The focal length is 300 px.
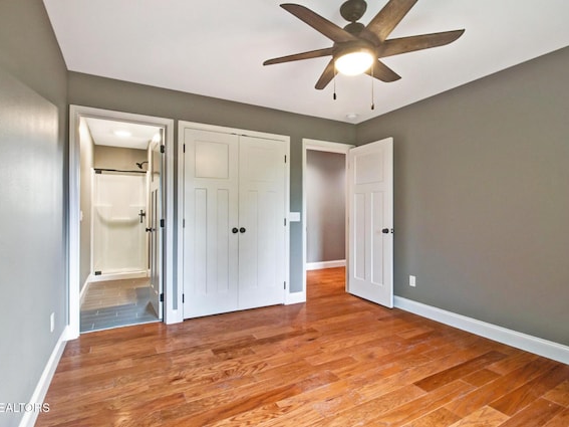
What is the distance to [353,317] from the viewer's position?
3.31 m

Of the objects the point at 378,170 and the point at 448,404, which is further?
the point at 378,170

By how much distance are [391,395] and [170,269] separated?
231 cm

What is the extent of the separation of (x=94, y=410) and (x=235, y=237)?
201cm

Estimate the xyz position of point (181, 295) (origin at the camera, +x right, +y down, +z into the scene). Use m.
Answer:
(-1.09, 0.87, 3.18)

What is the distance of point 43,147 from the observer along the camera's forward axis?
6.32 ft

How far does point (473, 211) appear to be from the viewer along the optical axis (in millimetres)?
2951

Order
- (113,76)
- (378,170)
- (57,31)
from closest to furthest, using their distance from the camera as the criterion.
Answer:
(57,31) < (113,76) < (378,170)

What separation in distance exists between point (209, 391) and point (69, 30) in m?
2.67

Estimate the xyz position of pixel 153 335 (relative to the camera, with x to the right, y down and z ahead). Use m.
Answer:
(-1.23, 1.14, 2.82)

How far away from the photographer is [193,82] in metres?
2.98

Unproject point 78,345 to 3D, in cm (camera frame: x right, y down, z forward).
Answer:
(-177, 113, 258)

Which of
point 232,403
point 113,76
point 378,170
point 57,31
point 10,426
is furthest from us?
point 378,170

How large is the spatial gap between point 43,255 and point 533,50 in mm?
3864

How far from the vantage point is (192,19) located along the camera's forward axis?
2.03 meters

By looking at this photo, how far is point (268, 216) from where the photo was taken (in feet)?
12.0

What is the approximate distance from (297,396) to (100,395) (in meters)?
1.23

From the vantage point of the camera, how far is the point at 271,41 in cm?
227

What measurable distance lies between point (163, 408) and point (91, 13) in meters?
2.51

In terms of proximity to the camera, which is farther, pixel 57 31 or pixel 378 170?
pixel 378 170

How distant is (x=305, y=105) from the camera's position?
363 centimetres

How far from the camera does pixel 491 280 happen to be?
9.22 ft
